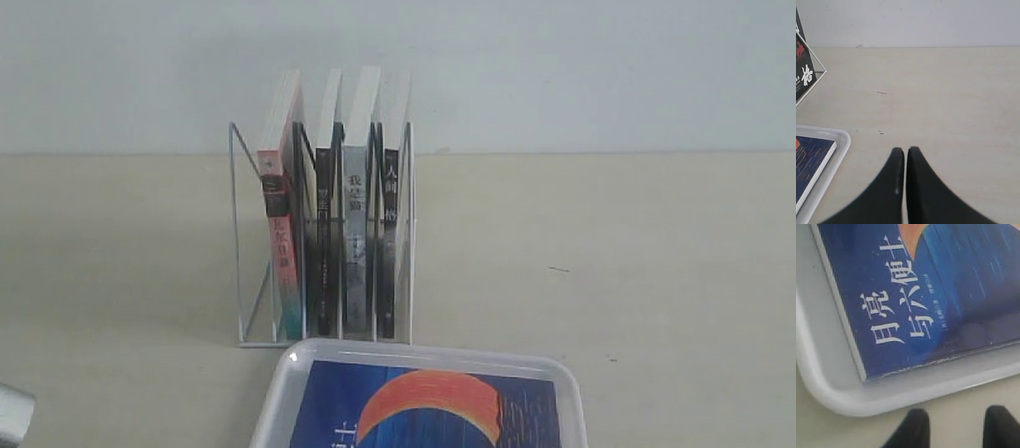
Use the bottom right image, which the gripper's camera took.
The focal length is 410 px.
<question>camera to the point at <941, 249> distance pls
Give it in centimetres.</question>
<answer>Depth: 27.8 cm.</answer>
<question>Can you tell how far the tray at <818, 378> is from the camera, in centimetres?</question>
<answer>Approximately 21.8 cm.</answer>
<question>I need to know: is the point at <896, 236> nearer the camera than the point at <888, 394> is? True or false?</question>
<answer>false</answer>
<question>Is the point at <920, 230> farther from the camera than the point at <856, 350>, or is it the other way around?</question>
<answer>The point at <920, 230> sits farther back.</answer>
